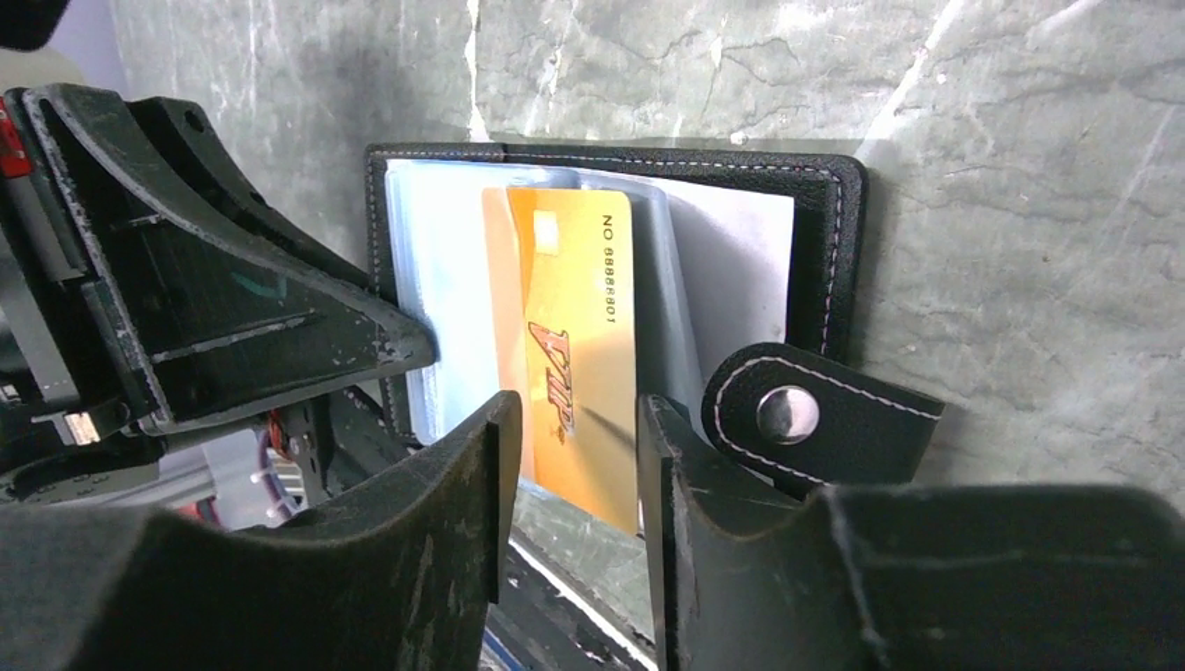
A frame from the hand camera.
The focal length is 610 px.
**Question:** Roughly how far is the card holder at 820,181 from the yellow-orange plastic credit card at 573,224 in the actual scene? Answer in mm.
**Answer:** ~57 mm

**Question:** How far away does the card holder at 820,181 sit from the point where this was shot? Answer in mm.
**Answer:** Roughly 106 mm from the viewpoint.

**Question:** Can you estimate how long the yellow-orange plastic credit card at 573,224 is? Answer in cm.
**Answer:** around 8.5 cm

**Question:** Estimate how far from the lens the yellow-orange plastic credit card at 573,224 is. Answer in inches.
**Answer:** 5.6 in from the camera.

